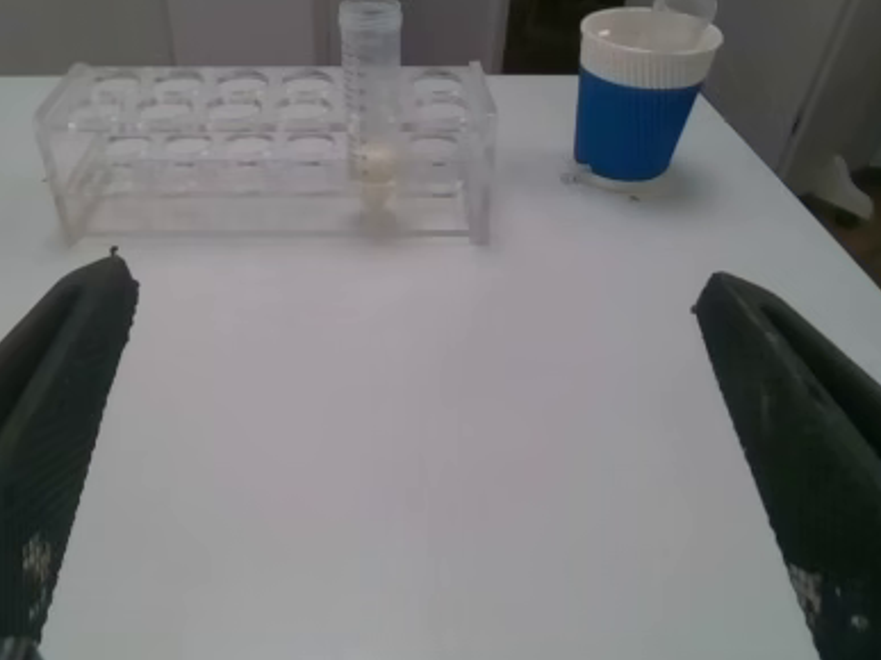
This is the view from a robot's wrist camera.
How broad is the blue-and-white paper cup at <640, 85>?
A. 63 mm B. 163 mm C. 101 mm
A.
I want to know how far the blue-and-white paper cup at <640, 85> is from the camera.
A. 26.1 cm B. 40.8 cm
B.
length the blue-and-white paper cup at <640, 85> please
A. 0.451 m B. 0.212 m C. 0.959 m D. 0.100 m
D.
